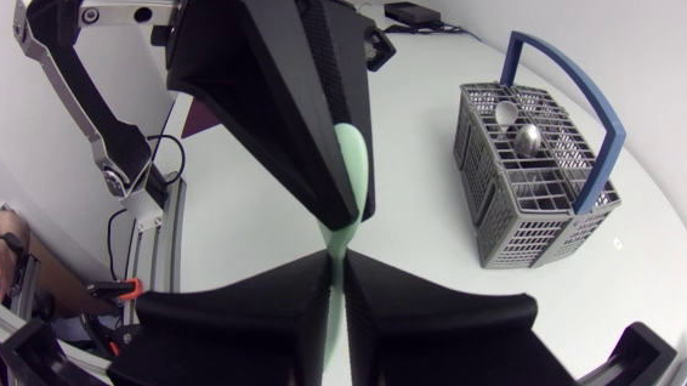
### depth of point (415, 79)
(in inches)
The depth is 22.8 inches.

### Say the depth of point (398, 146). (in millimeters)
The depth is 440 millimeters.

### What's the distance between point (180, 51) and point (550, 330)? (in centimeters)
Close to 38.3 centimeters.

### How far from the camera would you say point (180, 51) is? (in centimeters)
I'd estimate 7.1 centimeters.

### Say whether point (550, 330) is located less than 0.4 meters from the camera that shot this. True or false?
True

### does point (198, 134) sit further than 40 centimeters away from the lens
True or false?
True

